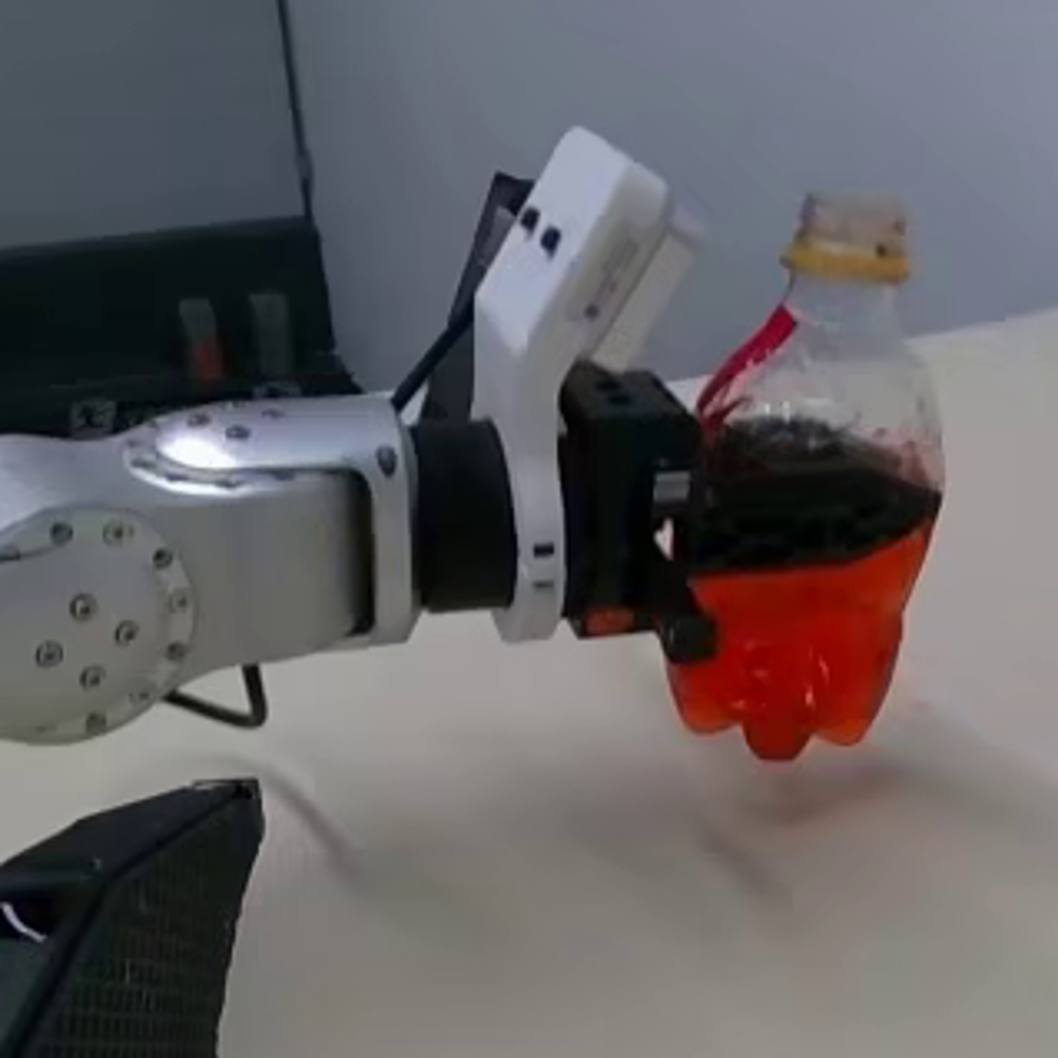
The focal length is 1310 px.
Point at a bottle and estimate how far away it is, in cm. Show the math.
Position in the image: (810, 499)
Edges: (701, 460), (940, 503)
Apparent span = sqrt((940 - 701)^2 + (503 - 460)^2) = 243 px
True span ≈ 6.3 cm
Distance from the camera = focal length * true span / apparent span = 1310 * 6.3 / 243 = 34.0 cm
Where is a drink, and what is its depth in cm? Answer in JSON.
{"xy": [797, 645], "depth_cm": 34.2}
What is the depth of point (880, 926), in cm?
33.7
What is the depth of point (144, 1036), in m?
0.078
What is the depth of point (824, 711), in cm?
35.8
